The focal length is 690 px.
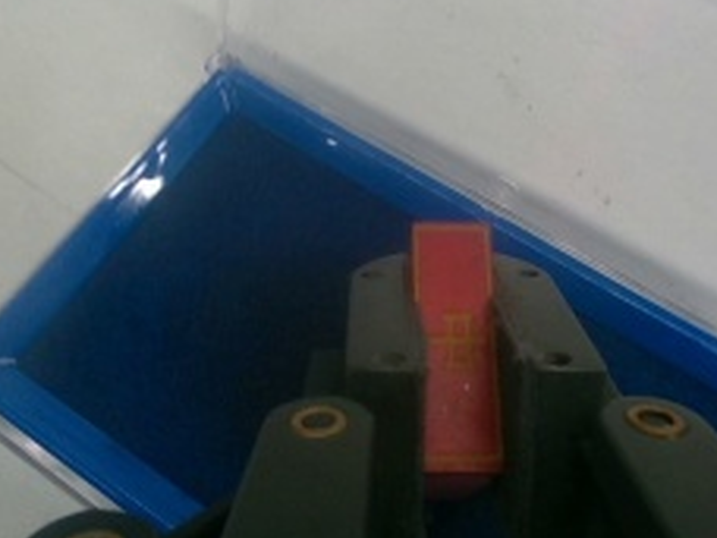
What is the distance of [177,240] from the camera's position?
0.135m

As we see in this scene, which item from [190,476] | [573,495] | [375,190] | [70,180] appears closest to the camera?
[573,495]

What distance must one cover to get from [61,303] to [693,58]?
6.15 inches

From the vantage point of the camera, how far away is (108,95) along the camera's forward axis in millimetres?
168

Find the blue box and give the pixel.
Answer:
[80,325]

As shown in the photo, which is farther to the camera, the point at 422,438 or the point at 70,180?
the point at 70,180

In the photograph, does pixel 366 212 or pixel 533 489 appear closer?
pixel 533 489

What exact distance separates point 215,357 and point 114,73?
0.085m

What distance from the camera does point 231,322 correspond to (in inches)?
5.05

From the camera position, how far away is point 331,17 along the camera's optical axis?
0.176m

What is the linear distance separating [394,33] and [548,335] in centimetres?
11.4

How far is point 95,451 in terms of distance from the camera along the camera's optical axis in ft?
0.392

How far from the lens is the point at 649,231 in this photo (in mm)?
150

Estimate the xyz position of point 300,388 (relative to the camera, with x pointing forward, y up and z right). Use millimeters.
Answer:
(122, -21, -10)

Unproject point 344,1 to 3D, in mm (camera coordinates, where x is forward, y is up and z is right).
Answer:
(177, 69, -3)

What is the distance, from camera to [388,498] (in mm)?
79

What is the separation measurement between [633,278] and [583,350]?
76 mm

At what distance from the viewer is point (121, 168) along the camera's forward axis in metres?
0.160
